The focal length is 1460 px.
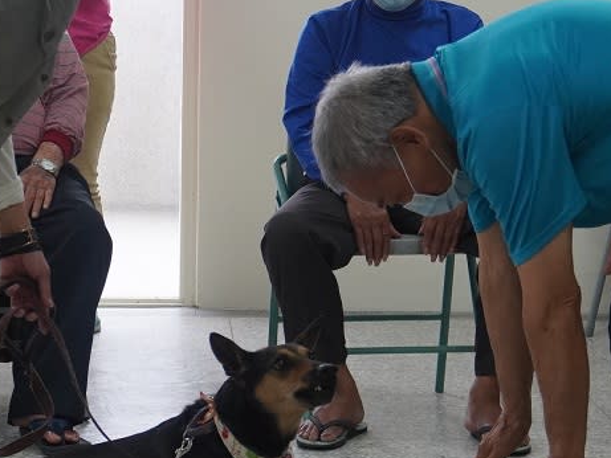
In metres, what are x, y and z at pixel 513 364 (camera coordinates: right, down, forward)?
(0.34, 0.22, 2.40)

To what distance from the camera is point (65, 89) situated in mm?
3936

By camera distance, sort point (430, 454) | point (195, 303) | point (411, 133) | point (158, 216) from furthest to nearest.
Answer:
point (158, 216)
point (195, 303)
point (430, 454)
point (411, 133)

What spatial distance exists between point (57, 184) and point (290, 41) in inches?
63.8

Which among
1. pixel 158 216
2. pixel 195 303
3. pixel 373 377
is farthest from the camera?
pixel 158 216

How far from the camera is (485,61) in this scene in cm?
218

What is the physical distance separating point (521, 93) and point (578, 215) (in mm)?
214

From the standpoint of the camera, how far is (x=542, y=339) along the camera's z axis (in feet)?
6.95

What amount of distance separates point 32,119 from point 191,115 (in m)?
1.50

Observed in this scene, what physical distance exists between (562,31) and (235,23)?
10.1 ft

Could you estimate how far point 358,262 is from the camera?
527 cm

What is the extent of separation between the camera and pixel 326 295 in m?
3.73

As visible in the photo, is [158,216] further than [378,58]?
Yes

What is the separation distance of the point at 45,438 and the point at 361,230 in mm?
936

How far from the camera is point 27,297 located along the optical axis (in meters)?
2.38

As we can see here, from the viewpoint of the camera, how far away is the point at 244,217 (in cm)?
530

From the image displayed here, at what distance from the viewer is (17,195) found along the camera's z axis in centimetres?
228

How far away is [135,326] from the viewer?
507 cm

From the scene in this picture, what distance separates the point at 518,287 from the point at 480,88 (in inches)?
17.5

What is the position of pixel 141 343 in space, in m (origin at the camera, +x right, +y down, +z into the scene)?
(-0.54, 0.38, 4.77)

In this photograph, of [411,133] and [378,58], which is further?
[378,58]

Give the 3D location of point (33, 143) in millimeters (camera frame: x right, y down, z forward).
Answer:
(-723, -228, 3856)
